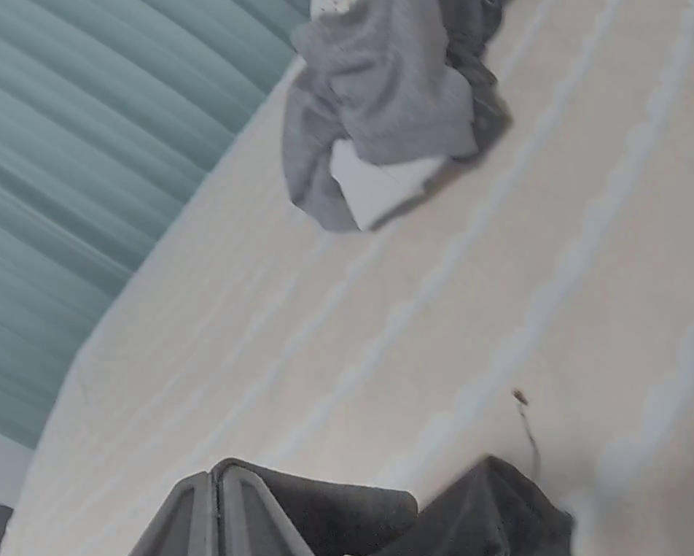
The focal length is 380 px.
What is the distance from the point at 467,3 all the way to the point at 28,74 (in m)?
1.528

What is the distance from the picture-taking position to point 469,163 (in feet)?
0.988

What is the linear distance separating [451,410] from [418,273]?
104 mm

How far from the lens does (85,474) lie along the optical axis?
0.489m

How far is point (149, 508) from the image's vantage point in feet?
1.060

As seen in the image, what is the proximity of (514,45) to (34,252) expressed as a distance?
182.1 centimetres

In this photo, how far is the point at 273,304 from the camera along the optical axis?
395 millimetres

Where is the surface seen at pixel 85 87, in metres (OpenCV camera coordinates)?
(-0.934, -0.753, 1.101)

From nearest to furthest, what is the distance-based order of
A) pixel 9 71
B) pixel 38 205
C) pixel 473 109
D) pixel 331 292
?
pixel 473 109 → pixel 331 292 → pixel 9 71 → pixel 38 205

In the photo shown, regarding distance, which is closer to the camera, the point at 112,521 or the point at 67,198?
the point at 112,521

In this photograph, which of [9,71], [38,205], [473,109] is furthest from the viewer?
[38,205]

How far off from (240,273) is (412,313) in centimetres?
30.9

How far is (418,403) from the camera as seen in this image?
222 mm

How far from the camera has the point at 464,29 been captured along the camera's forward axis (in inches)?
13.85

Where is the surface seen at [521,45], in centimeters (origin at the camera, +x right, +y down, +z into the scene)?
(17.4, -20.6, 32.4)

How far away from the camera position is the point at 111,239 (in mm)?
1407

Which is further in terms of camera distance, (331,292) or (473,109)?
(331,292)

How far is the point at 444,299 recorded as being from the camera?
25.2cm

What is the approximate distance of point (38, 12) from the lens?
891mm

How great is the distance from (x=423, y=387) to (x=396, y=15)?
277 mm

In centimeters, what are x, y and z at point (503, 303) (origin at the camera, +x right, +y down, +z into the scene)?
(8.9, 1.4, 22.1)

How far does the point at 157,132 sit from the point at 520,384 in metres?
1.498

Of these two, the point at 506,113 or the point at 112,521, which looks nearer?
the point at 506,113
